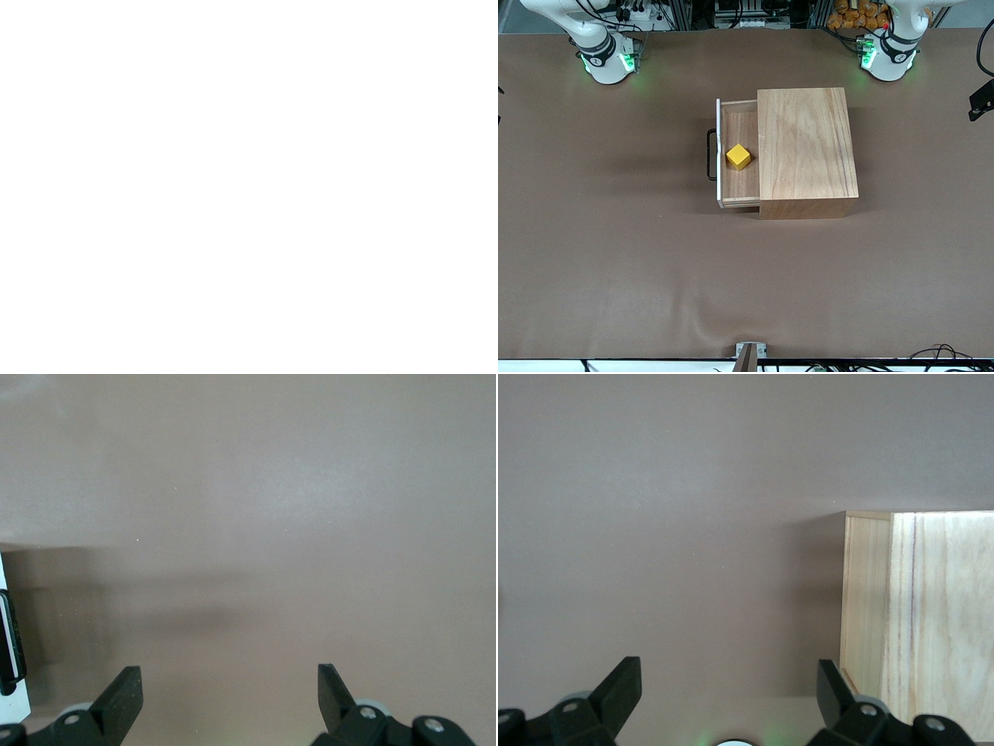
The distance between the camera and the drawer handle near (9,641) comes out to five hundred fifteen millimetres.
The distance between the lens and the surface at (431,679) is six hundred fifty-three millimetres.
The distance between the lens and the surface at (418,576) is six hundred twenty-eight millimetres.
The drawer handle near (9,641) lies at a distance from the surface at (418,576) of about seven hundred eighty-seven millimetres.
